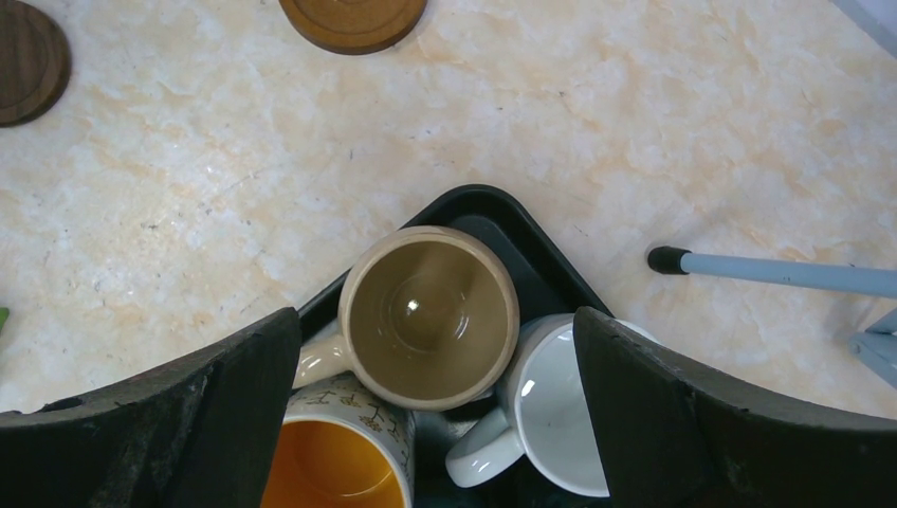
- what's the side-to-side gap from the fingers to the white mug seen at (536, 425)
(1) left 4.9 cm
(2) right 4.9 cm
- (2) right 4.9 cm
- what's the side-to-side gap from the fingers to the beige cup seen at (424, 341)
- left 1.2 cm
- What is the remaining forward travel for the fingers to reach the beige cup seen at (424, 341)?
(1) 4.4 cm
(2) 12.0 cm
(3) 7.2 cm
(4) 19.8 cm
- (3) 7.2 cm
